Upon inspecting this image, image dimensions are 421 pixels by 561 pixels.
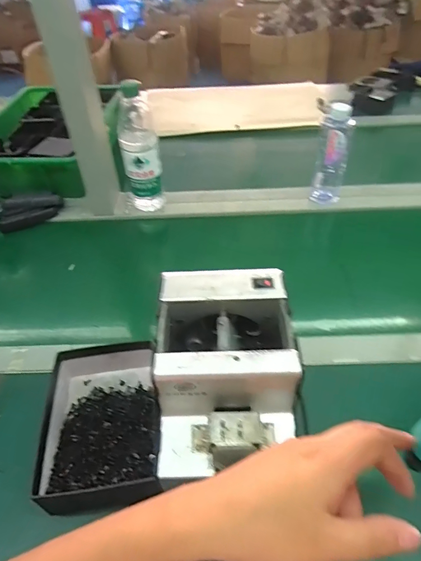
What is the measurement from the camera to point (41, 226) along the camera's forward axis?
75.5 cm

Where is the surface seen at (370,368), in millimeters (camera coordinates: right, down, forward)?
(192, 106, 459)

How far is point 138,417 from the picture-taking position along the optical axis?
1.409 feet

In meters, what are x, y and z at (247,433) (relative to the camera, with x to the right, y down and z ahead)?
(0.031, 0.128, 0.318)

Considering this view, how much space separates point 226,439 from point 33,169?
2.119 ft

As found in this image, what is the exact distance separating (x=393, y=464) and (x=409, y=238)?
28.01 inches

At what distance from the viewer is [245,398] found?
0.357 m

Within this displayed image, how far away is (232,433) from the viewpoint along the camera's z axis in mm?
318

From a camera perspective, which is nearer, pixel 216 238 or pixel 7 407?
pixel 7 407

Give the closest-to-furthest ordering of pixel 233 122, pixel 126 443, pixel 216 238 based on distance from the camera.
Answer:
pixel 126 443
pixel 216 238
pixel 233 122

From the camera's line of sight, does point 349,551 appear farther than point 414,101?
No

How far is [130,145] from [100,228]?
198 mm

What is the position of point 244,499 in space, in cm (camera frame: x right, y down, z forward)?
(2.0, 12.4, 21.6)

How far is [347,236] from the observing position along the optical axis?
2.753 feet

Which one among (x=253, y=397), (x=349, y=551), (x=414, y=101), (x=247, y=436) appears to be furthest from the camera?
(x=414, y=101)

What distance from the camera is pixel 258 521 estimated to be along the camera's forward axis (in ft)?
0.694

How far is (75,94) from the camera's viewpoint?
1.943 ft

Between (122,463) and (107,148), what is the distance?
0.538m

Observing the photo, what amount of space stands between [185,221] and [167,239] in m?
0.054

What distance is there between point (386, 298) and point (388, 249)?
0.370 ft

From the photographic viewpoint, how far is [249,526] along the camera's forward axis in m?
0.212

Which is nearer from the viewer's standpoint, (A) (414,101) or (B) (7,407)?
(B) (7,407)

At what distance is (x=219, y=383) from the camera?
31.7 cm
